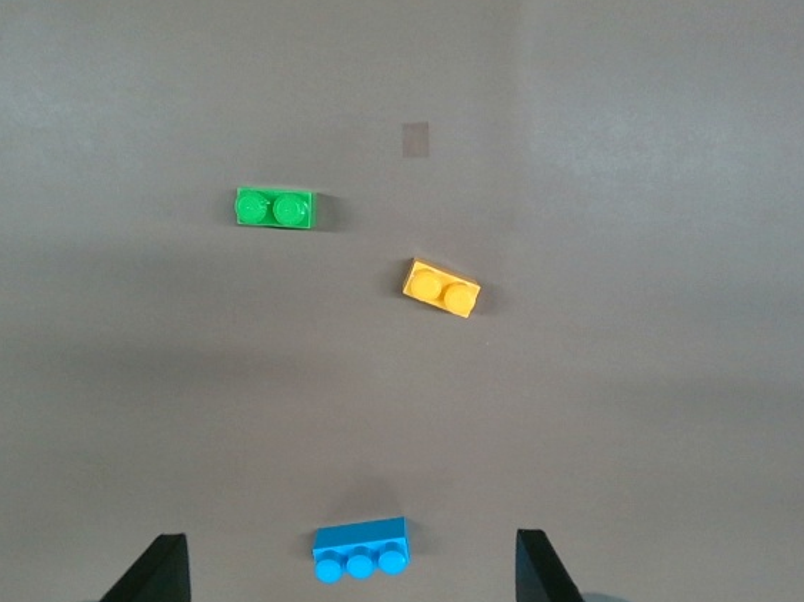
> Does a tool sliding straight from the yellow block at column 441, row 287 to the green two-stud brick at column 274, row 207 move toward the image's left edge?
Yes.
> To crop the yellow block at column 441, row 287 out of this picture while leaving the green two-stud brick at column 274, row 207 in, which edge, right or left, should the crop come from?
Right.
